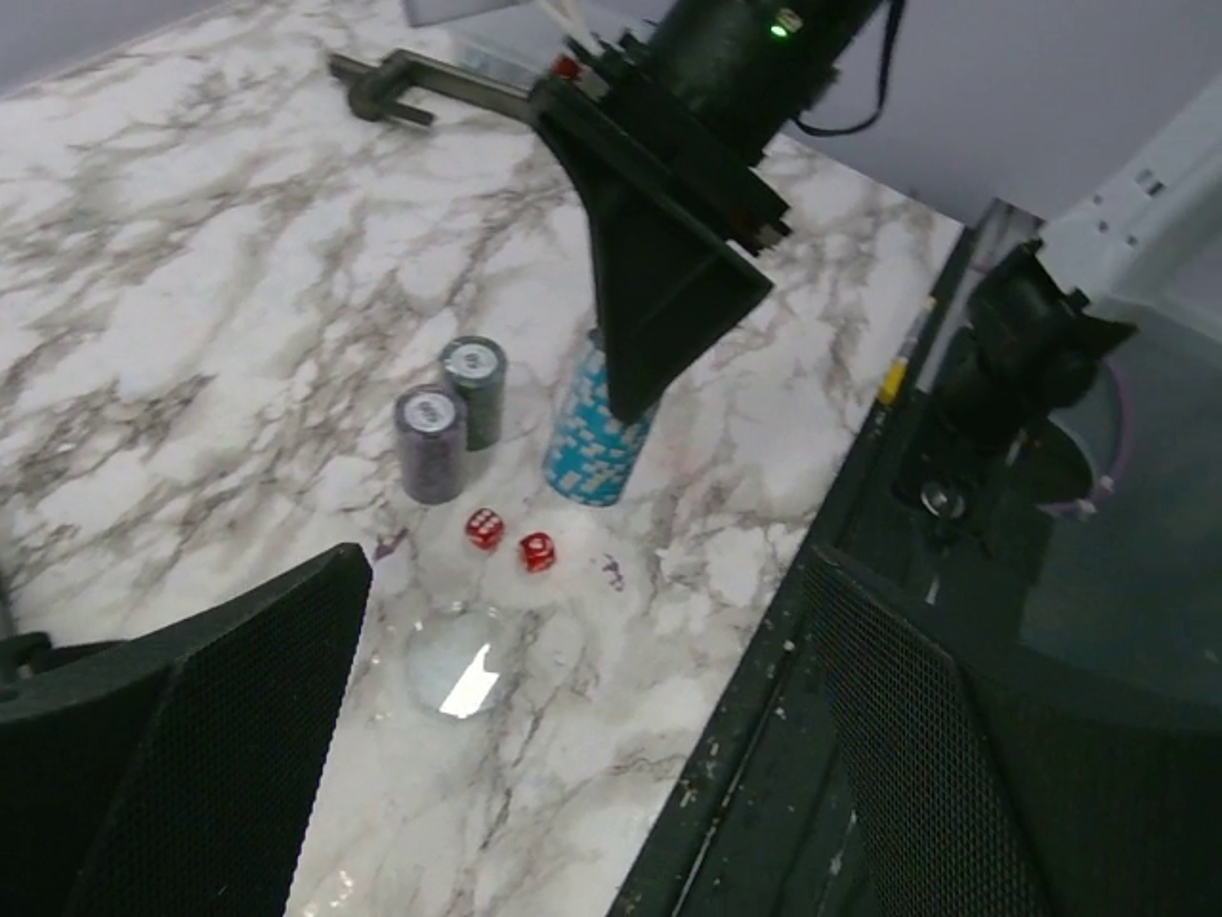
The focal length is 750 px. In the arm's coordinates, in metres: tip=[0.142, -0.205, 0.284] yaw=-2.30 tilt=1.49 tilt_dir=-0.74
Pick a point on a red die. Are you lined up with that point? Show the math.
Red die: pixel (537, 549)
Where the gripper would land if it went straight down: (515, 820)
Error right in the picture ≈ 0.000 m
Error up in the picture ≈ 0.142 m
Picture right, in the arm's axes = (cos(yaw), sin(yaw)) = (cos(-2.30), sin(-2.30)) = (-0.666, -0.746)
Picture up, in the arm's axes = (-sin(yaw), cos(yaw)) = (0.746, -0.666)
Move = error right * picture right + error up * picture up = 0.000 * (-0.666, -0.746) + 0.142 * (0.746, -0.666) = (0.106, -0.095) m
Goal = tip + move = (0.142, -0.205) + (0.106, -0.095) = (0.248, -0.300) m
Distance to move = sqrt(0.106^2 + (-0.095)^2) = 0.142 m
Lined up (within 0.02 m)? 0.142 >= 0.02, so no
